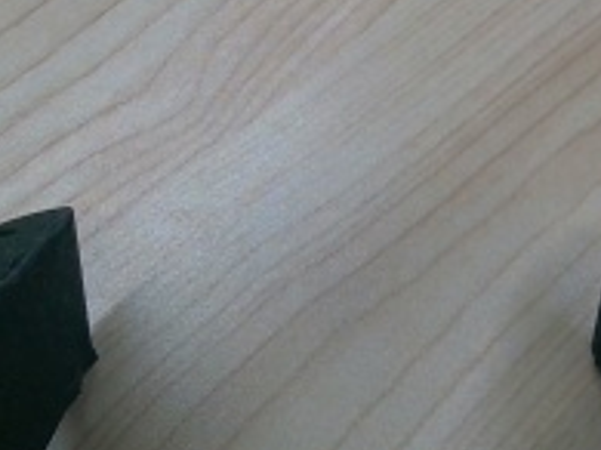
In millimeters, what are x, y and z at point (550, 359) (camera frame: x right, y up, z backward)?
(38, -21, -100)

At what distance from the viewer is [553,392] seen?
0.321 ft

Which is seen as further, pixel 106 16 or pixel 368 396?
pixel 106 16

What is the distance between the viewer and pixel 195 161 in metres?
0.116

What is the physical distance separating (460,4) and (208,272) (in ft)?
0.241

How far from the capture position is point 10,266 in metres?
0.065

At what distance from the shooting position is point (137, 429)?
9.5cm

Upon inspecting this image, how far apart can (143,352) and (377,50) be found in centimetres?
7.0

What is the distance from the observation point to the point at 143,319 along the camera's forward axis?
0.103m

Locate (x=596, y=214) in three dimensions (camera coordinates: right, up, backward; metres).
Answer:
(0.050, 0.002, -0.112)

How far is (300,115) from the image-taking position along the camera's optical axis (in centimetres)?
12.1

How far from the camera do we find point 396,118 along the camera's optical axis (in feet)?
0.396

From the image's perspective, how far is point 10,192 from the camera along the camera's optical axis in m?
0.113

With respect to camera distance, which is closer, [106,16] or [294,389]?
[294,389]

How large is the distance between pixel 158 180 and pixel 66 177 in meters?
0.016

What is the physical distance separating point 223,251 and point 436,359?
0.123 feet

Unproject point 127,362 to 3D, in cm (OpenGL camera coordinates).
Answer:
(-2.6, -2.1, -9.9)

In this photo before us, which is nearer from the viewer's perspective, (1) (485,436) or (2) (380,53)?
(1) (485,436)

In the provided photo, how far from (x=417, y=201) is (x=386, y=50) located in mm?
33

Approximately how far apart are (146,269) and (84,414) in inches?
0.95

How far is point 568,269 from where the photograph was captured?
0.353ft
